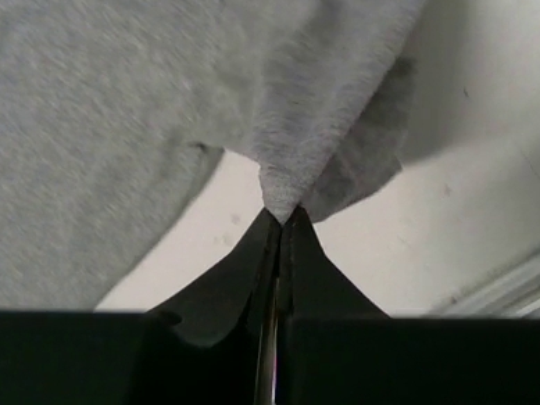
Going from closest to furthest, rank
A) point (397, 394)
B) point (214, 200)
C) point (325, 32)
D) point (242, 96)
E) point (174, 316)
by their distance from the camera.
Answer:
point (397, 394)
point (174, 316)
point (325, 32)
point (242, 96)
point (214, 200)

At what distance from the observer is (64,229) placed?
1.224 feet

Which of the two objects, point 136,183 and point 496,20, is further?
point 136,183

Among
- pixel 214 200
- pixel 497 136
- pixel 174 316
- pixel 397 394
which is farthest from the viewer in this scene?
pixel 214 200

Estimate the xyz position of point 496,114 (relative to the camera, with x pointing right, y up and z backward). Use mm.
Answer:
(107, 42, -248)

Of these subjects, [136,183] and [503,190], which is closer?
[503,190]

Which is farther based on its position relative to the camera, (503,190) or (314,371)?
(503,190)

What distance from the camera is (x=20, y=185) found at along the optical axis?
1.227 feet

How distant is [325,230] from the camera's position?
0.30 meters

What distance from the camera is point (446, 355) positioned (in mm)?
33

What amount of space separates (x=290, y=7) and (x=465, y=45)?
0.08 m

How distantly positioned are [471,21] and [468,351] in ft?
0.78

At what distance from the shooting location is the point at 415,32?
24.7 cm

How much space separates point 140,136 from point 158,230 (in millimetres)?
61

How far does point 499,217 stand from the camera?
266 mm

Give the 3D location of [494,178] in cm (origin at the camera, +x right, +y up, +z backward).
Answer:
(11.0, 1.2, -25.9)

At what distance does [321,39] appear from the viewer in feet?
0.73

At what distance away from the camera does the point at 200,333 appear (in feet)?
0.23

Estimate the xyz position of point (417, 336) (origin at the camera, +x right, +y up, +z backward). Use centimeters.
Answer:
(0.9, -0.8, -3.3)

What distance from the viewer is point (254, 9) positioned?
0.839 feet

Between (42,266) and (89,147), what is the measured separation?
105 mm

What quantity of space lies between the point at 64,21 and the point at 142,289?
17.4 cm

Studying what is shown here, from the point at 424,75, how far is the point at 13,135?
26.3 centimetres
